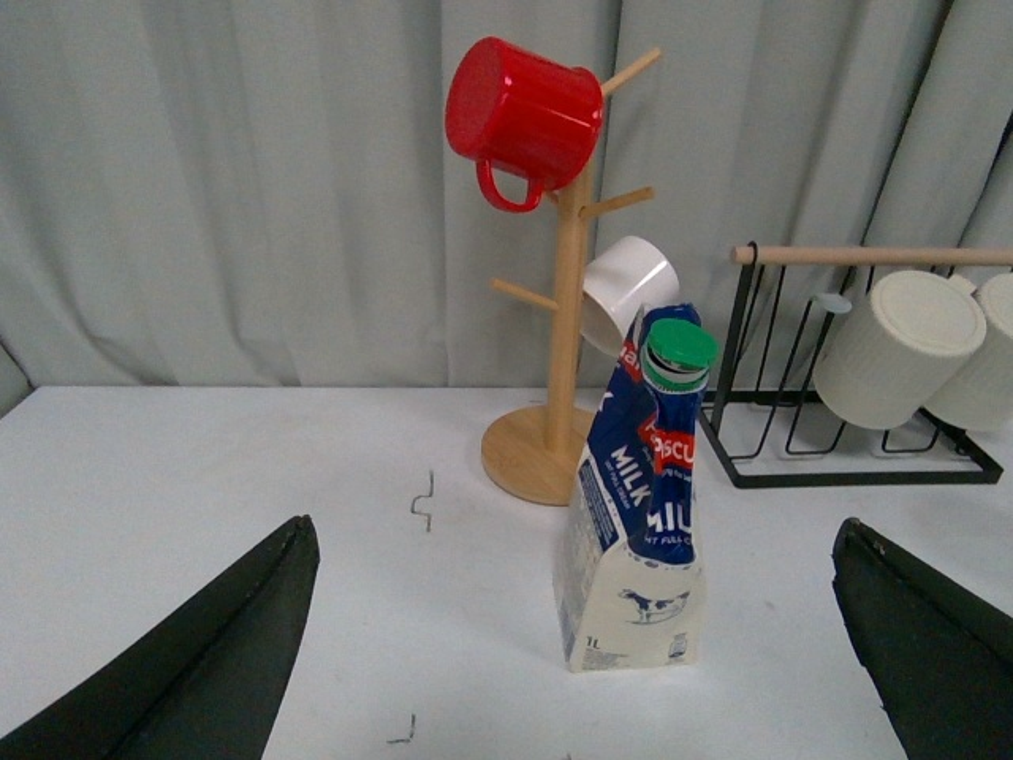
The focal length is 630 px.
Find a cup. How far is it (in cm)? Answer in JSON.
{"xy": [523, 117], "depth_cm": 34.3}
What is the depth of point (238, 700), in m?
0.077
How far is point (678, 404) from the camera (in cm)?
26.7
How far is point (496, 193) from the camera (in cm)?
36.9
